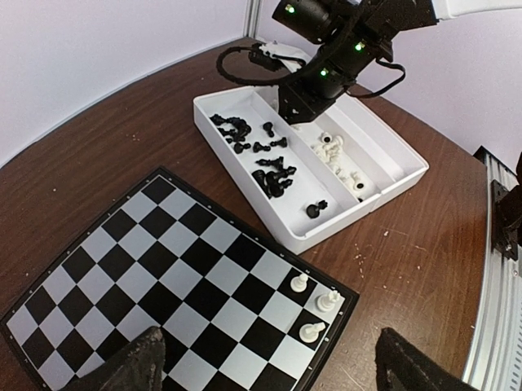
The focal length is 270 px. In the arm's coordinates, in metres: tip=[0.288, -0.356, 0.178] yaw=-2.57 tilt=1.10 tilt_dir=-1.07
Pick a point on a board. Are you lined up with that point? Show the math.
Board: at (167, 261)
Where the gripper would land if lowered vertically: (246, 369)
Gap right in the image ≈ -0.084 m
Gap up in the image ≈ 0.097 m
Image right, in the arm's axes = (cos(yaw), sin(yaw)) = (cos(-2.57), sin(-2.57)) = (-0.841, -0.541)
Image up, in the arm's axes = (-sin(yaw), cos(yaw)) = (0.541, -0.841)
Move = gap right · image right + gap up · image up = -0.084 · (-0.841, -0.541) + 0.097 · (0.541, -0.841) = (0.123, -0.036) m
Goal = tip + move = (0.288, -0.356) + (0.123, -0.036) = (0.411, -0.392) m
Length of the move = √(0.123² + (-0.036)²) = 0.128 m
Lined up (within 0.02 m)? 0.128 ≥ 0.02, so no
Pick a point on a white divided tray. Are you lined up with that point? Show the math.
White divided tray: at (378, 171)
Where the gripper would land if lowered vertically: (246, 369)
Gap right in the image ≈ 0.174 m
Gap up in the image ≈ 0.252 m
Image right, in the arm's axes = (cos(yaw), sin(yaw)) = (cos(-2.57), sin(-2.57)) = (-0.841, -0.541)
Image up, in the arm's axes = (-sin(yaw), cos(yaw)) = (0.541, -0.841)
Move = gap right · image right + gap up · image up = 0.174 · (-0.841, -0.541) + 0.252 · (0.541, -0.841) = (-0.010, -0.306) m
Goal = tip + move = (0.288, -0.356) + (-0.010, -0.306) = (0.278, -0.662) m
Length of the move = √((-0.010)² + (-0.306)²) = 0.306 m
Lined up (within 0.02 m)? 0.306 ≥ 0.02, so no
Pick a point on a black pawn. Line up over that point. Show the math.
Black pawn: at (314, 209)
Where the gripper would land if lowered vertically: (246, 369)
Gap right in the image ≈ 0.071 m
Gap up in the image ≈ 0.178 m
Image right, in the arm's axes = (cos(yaw), sin(yaw)) = (cos(-2.57), sin(-2.57)) = (-0.841, -0.541)
Image up, in the arm's axes = (-sin(yaw), cos(yaw)) = (0.541, -0.841)
Move = gap right · image right + gap up · image up = 0.071 · (-0.841, -0.541) + 0.178 · (0.541, -0.841) = (0.037, -0.188) m
Goal = tip + move = (0.288, -0.356) + (0.037, -0.188) = (0.325, -0.544) m
Length of the move = √(0.037² + (-0.188)²) = 0.192 m
Already lined up (within 0.02 m)? 0.192 ≥ 0.02, so no
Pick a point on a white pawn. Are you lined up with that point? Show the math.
White pawn: at (308, 333)
Where the gripper would land if lowered vertically: (246, 369)
Gap right in the image ≈ 0.051 m
Gap up in the image ≈ 0.031 m
Image right, in the arm's axes = (cos(yaw), sin(yaw)) = (cos(-2.57), sin(-2.57)) = (-0.841, -0.541)
Image up, in the arm's axes = (-sin(yaw), cos(yaw)) = (0.541, -0.841)
Move = gap right · image right + gap up · image up = 0.051 · (-0.841, -0.541) + 0.031 · (0.541, -0.841) = (-0.026, -0.054) m
Goal = tip + move = (0.288, -0.356) + (-0.026, -0.054) = (0.262, -0.410) m
Length of the move = √((-0.026)² + (-0.054)²) = 0.060 m
Lined up (within 0.02 m)? 0.060 ≥ 0.02, so no
